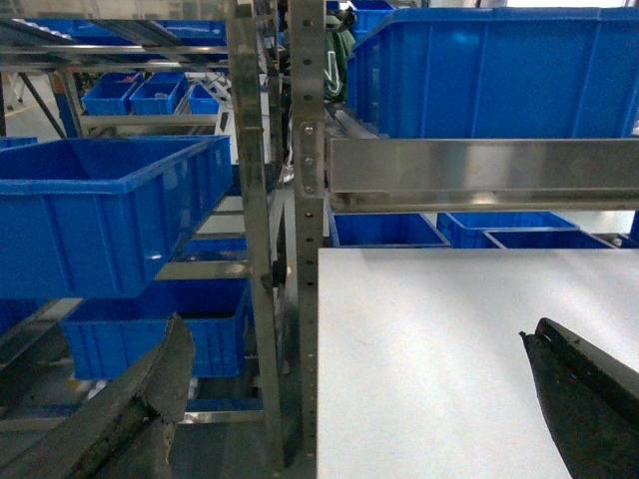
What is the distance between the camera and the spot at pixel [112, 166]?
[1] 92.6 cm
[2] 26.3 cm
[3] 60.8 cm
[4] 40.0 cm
1
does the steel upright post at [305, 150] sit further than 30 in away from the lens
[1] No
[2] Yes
1
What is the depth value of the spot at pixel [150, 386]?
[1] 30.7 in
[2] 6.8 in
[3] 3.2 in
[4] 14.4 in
3
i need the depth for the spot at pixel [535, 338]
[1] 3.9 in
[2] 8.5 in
1
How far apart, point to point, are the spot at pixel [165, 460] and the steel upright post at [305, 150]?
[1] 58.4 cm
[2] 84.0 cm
1
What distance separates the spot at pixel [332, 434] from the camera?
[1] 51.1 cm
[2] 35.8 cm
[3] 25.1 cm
2
